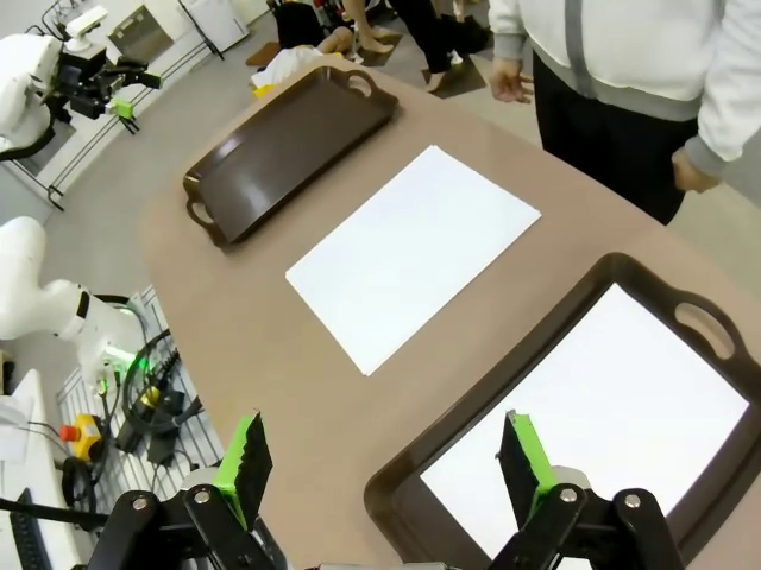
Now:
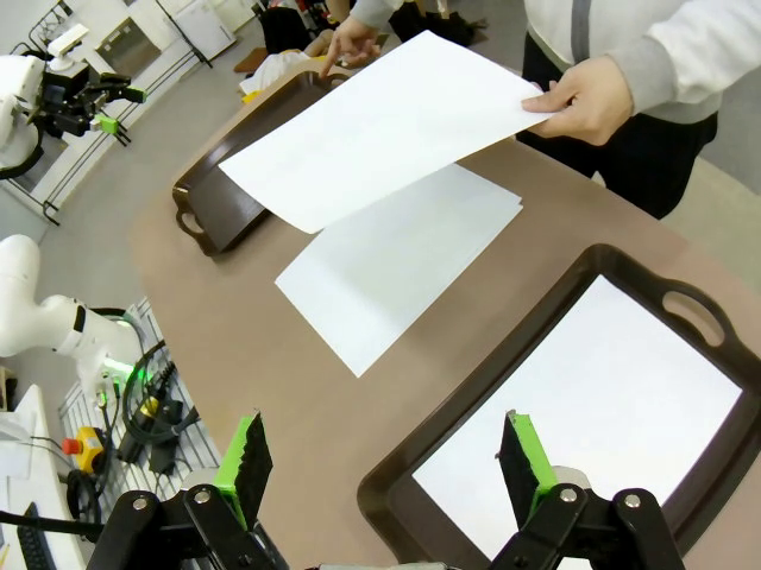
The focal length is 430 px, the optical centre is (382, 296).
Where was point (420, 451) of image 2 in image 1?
[428, 453]
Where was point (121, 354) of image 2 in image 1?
[124, 342]
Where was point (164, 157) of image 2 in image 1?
[172, 147]
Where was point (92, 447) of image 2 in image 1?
[90, 434]
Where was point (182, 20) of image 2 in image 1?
[196, 11]
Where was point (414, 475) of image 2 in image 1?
[422, 476]
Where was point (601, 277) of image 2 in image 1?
[615, 285]
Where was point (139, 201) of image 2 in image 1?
[145, 190]
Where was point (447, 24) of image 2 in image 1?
[462, 27]
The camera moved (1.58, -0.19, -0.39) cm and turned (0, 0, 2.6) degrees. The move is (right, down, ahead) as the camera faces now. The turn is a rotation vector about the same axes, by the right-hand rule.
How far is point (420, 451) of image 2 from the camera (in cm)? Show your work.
Same point in image 1: (428, 453)
Lens distortion: too large to triangulate
Estimated depth ≈ 42.5 cm
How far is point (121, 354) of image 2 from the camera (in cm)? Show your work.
Same point in image 1: (124, 342)
Lens distortion: too large to triangulate
Estimated depth ≈ 79.3 cm
